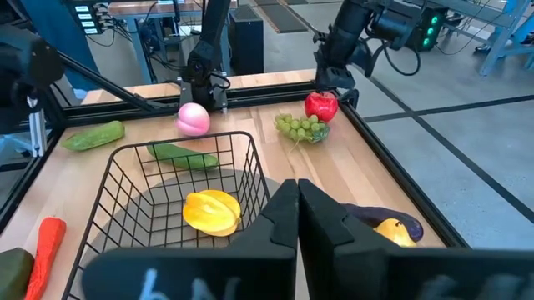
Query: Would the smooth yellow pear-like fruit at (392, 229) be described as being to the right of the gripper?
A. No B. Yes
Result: B. Yes
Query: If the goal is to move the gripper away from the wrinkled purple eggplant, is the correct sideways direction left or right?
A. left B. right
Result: A. left
